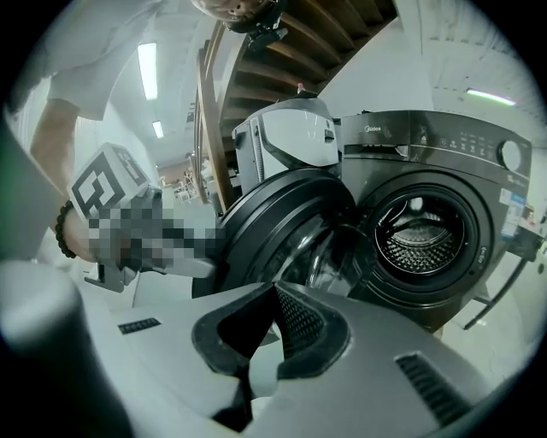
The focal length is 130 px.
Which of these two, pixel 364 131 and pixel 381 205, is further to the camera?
pixel 381 205

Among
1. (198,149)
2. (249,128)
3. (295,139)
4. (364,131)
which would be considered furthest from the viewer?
(198,149)

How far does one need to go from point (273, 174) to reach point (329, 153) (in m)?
0.367

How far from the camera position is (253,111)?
132.3cm

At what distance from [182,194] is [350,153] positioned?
13.720 feet

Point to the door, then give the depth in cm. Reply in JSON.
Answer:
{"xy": [266, 223], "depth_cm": 15.4}

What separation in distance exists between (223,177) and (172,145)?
3590 millimetres

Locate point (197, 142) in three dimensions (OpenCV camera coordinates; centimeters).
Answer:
(-136.6, -134.0, 188.0)

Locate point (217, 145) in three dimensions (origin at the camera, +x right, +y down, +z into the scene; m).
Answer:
(-0.635, -0.817, 1.254)

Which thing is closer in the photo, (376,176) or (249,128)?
(376,176)

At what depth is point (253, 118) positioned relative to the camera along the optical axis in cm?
66.5

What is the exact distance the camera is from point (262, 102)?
119.2 centimetres

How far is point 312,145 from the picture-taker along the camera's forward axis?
616mm

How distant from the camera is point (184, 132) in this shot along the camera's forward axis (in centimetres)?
301.9

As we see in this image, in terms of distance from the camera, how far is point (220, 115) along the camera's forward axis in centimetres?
111.0

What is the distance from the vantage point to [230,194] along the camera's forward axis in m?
1.536

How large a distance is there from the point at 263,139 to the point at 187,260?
2.473 feet

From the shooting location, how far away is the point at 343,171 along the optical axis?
395 mm
